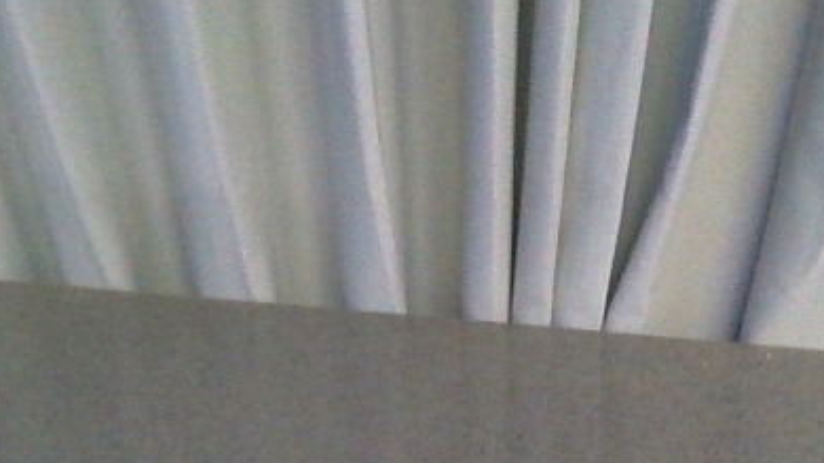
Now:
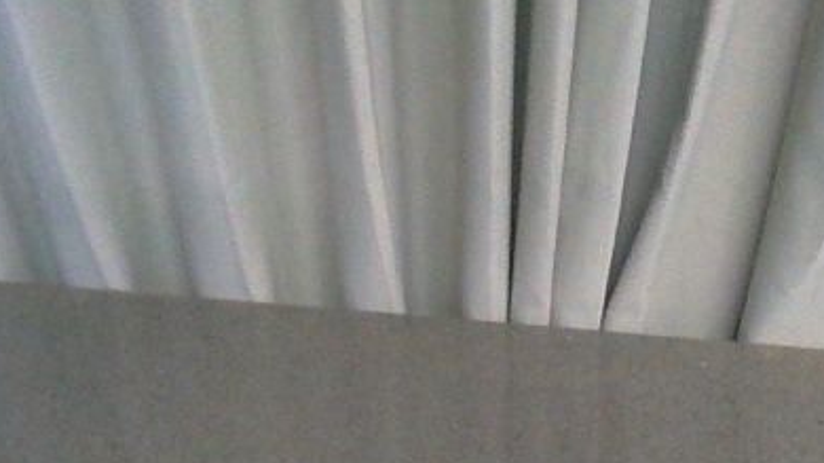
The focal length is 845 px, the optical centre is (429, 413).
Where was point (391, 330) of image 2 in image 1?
[393, 331]
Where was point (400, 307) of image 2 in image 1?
[401, 308]
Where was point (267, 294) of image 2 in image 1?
[268, 295]
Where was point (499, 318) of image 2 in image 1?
[501, 318]
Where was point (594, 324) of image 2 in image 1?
[596, 325]
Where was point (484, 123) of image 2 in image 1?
[487, 124]
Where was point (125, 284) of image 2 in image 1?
[126, 283]
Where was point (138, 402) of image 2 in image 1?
[139, 402]
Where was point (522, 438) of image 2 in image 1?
[524, 439]
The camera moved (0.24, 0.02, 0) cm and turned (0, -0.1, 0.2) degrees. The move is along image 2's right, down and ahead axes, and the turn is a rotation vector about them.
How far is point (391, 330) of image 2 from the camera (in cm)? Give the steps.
Match in image 1: (393, 331)
Lens distortion: small
With the camera's turn undone = (393, 331) rotated by (0, 0.1, -0.2) degrees = (394, 331)
Disparity in x = 394 - 391 = 3 px, too small to triangulate
Estimated depth ~ 67.4 cm
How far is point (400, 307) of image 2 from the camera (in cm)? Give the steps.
Match in image 1: (401, 308)
Lens distortion: small
With the camera's turn undone = (401, 308) rotated by (0, 0.1, -0.2) degrees = (402, 308)
Disparity in x = 402 - 400 = 2 px, too small to triangulate
Estimated depth ~ 70.8 cm
